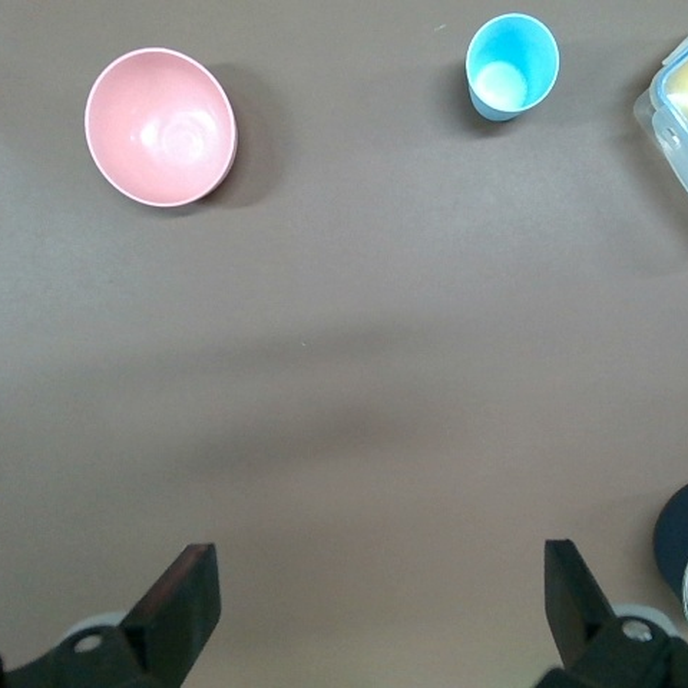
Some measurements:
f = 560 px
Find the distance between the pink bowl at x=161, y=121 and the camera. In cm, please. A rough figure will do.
Approximately 52 cm.

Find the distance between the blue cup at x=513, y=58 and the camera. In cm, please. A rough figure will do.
Approximately 51 cm.

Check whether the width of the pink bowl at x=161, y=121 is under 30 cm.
Yes.

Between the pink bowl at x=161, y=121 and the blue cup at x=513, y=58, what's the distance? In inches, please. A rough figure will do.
Approximately 13 in.

